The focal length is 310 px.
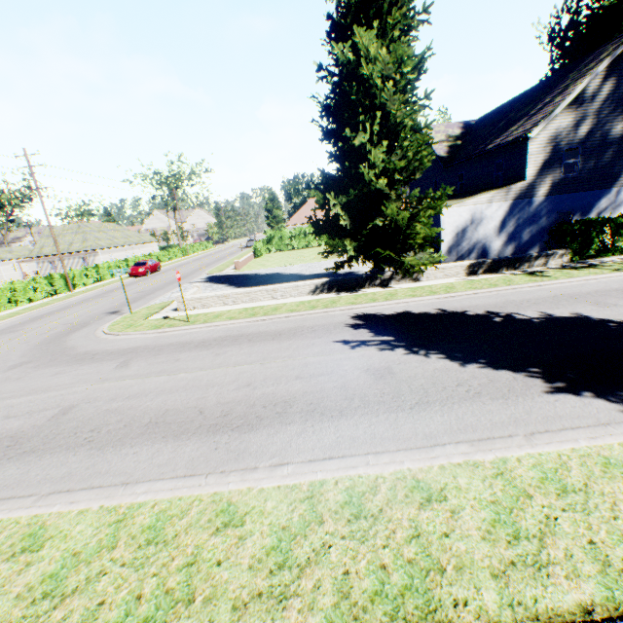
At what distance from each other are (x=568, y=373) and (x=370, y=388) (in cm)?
422

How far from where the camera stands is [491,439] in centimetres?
514

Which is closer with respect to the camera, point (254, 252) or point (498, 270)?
point (498, 270)

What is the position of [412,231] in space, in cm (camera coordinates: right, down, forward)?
(454, -362, 1405)

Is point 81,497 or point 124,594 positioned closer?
point 124,594

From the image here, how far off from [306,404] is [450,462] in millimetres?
3047

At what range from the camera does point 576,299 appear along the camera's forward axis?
11.1 m

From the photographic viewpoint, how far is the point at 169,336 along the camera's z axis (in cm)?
1261

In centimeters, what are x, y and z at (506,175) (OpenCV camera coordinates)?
(1240, -863, 1980)

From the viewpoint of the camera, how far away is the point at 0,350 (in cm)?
1336

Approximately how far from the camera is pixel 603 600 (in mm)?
2895

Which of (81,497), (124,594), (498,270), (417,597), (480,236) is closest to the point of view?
(417,597)

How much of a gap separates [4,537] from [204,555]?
302 cm

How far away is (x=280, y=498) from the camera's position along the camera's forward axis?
438cm

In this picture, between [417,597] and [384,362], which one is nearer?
[417,597]

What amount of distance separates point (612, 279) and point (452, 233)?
26.3ft

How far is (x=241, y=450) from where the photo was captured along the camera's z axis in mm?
5609

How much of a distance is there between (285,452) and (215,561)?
1.96m

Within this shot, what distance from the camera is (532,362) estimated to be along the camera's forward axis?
7.29 m

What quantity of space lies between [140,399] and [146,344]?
15.6ft

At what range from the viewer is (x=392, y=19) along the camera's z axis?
39.9 ft

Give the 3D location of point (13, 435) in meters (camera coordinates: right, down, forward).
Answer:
(-6.65, 2.77, 6.94)

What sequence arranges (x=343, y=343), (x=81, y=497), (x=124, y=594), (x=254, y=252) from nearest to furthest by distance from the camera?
(x=124, y=594) < (x=81, y=497) < (x=343, y=343) < (x=254, y=252)
